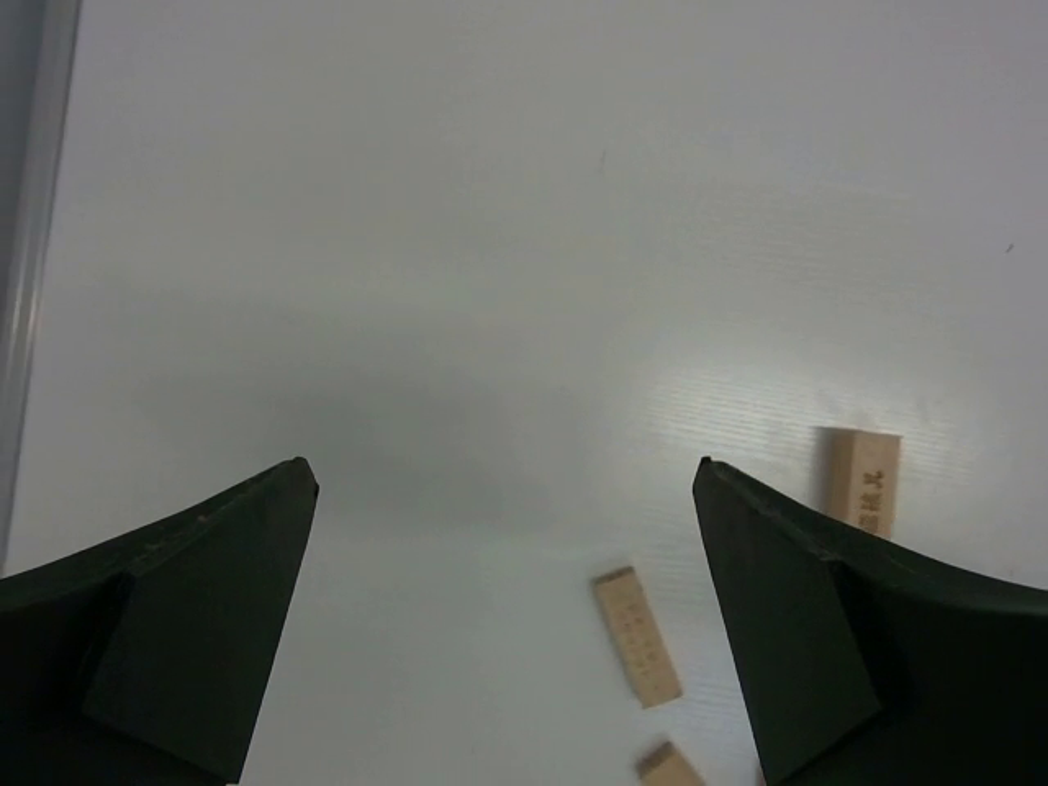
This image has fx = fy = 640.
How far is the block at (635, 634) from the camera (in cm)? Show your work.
Physical size: about 7.8 cm
Edges: (612, 574), (663, 703)
Apparent size = sqrt((663 - 612)^2 + (703 - 574)^2) = 139 px
Distance from the camera = focal length * physical size / apparent size = 640 * 7.8 / 139 = 35.9 cm
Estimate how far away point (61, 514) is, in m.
0.401
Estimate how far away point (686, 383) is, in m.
0.372
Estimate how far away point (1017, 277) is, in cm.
35.9
